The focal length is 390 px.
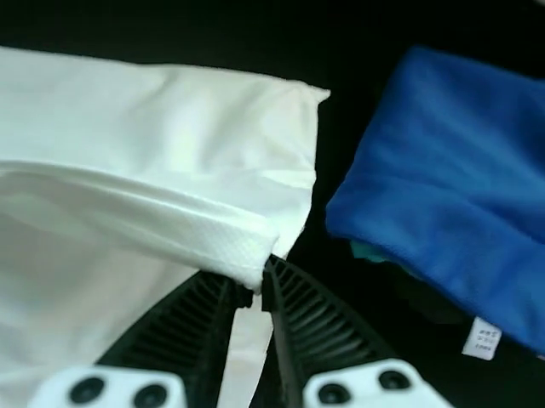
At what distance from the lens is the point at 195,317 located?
9.7 centimetres

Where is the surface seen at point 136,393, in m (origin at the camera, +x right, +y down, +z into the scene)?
(-0.024, 0.035, 0.070)

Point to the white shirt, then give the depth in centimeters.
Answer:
[129, 204], 12.7 centimeters

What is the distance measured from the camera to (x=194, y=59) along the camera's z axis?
24.7cm

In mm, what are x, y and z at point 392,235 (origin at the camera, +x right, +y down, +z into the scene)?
(51, 15, 159)

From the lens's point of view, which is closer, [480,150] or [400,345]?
[480,150]

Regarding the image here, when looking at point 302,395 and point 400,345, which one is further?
point 400,345

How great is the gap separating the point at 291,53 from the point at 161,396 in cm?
24.0

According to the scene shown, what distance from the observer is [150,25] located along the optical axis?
0.244 m

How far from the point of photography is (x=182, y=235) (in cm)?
12.5

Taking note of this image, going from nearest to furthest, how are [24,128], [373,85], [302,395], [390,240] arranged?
[302,395] → [390,240] → [24,128] → [373,85]

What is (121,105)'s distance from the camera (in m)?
0.213

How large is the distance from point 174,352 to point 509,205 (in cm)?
16.0

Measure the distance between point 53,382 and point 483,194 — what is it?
172 mm

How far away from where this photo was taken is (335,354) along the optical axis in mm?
84

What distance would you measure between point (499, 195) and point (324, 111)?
12.4 cm

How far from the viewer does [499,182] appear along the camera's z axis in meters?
0.176

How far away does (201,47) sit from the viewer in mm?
250
